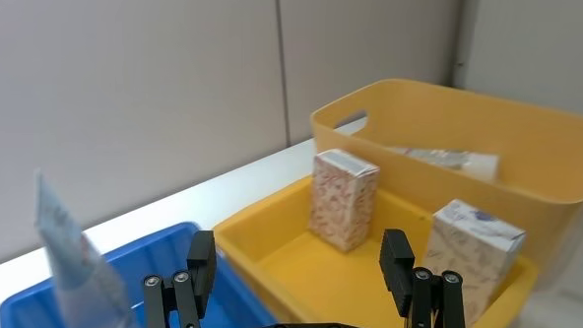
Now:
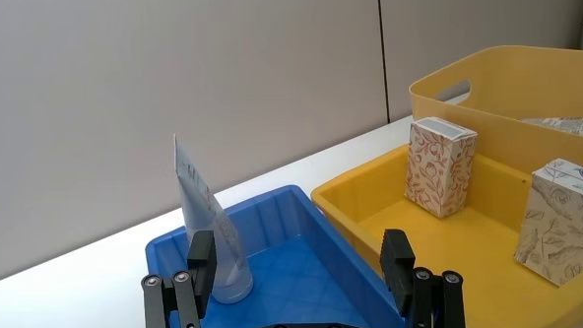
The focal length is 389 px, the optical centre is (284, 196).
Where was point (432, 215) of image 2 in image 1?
[336, 249]
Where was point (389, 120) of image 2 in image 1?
[288, 144]
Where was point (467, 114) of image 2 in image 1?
[369, 149]
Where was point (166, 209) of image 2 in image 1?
[32, 247]
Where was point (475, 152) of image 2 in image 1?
[377, 186]
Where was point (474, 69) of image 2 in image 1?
[370, 100]
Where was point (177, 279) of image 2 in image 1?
on the gripper
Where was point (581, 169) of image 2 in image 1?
[475, 212]
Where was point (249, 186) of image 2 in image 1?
[138, 217]
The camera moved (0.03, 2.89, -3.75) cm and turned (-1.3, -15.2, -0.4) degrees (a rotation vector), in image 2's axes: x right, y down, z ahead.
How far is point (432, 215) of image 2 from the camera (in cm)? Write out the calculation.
Match in image 1: (336, 249)
Lens distortion: small
Without the rotation = (336, 249) rotated by (1.3, 15.2, 0.4) degrees = (447, 244)
Disparity in y = 244 - 215 = 29 px
Pixels from centre = 244 - 196 = 48 px
Depth = (focal length * move down - pixels from centre * move ahead) / disparity = (389 * 2.89 - 48 * (-3.75)) / 29 = (1124.21 - (-180)) / 29 = 1304.21 / 29 = 45.0 cm
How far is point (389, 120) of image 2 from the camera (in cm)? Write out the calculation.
Match in image 1: (288, 144)
Lens distortion: small
Without the rotation = (288, 144) rotated by (1.3, 15.2, 0.4) degrees = (395, 133)
Disparity in y = 133 - 120 = 13 px
Pixels from centre = 133 - 196 = -63 px
Depth = (focal length * move down - pixels from centre * move ahead) / disparity = (389 * 2.89 - (-63) * (-3.75)) / 13 = (1124.21 - 236.25) / 13 = 887.96 / 13 = 68.3 cm
